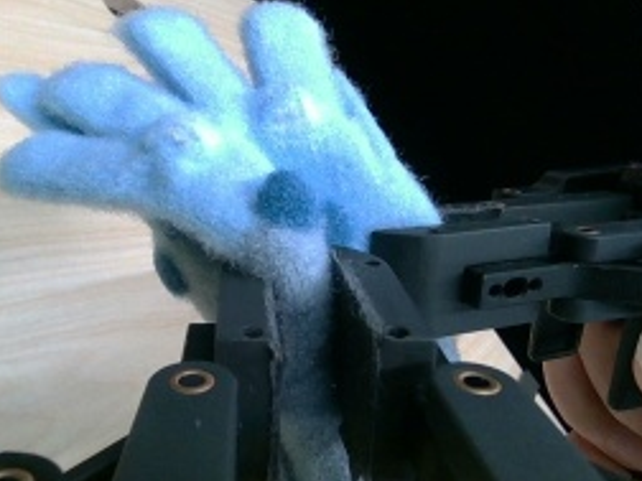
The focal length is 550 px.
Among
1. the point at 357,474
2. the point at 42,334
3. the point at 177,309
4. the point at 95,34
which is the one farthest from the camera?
the point at 95,34

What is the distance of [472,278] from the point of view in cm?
9.7

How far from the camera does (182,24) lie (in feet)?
0.363

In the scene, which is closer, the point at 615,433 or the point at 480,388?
the point at 480,388

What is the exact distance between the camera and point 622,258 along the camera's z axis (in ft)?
0.394

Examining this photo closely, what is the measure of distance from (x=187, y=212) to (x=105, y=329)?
176mm

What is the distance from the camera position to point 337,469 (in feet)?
0.305

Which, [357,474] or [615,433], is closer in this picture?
[357,474]

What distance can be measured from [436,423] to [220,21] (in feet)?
1.782

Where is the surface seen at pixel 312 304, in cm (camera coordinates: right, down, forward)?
(-0.2, 1.1, 9.7)

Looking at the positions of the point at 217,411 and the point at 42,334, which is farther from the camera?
the point at 42,334

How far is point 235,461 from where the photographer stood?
0.056m

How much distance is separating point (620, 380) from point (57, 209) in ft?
0.799

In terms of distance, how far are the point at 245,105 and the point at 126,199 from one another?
2.9cm

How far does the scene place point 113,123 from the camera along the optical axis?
0.098 m

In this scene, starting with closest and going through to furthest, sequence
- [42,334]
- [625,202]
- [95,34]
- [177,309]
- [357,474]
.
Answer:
[357,474] → [625,202] → [42,334] → [177,309] → [95,34]

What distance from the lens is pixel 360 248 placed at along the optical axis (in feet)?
0.359

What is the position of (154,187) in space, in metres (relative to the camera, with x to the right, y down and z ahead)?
(-0.029, -0.009, 0.093)

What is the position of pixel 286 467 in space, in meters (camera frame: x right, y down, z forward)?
(-0.006, 0.040, 0.095)

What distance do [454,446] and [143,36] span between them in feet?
0.310

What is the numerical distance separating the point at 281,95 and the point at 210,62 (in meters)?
0.017

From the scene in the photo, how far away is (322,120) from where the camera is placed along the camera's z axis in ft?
0.343

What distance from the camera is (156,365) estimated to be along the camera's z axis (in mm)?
255
